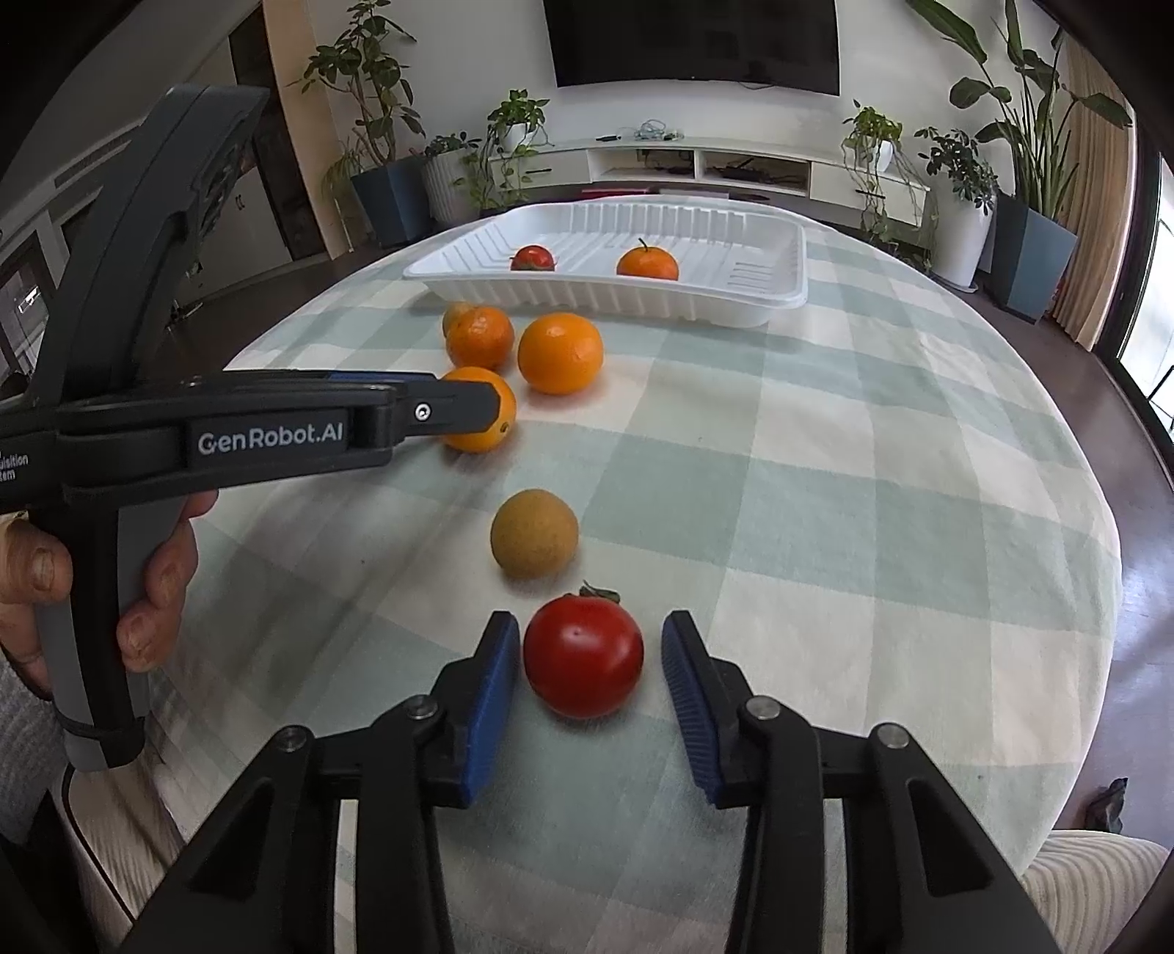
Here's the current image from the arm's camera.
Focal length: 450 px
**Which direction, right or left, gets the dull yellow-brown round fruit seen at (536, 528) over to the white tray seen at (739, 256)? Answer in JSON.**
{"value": "right"}

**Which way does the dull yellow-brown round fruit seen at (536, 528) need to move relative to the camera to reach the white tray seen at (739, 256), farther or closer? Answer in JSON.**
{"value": "farther"}

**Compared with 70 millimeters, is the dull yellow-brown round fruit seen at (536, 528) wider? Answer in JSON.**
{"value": false}

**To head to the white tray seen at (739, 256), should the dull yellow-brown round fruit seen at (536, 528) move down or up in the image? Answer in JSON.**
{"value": "up"}

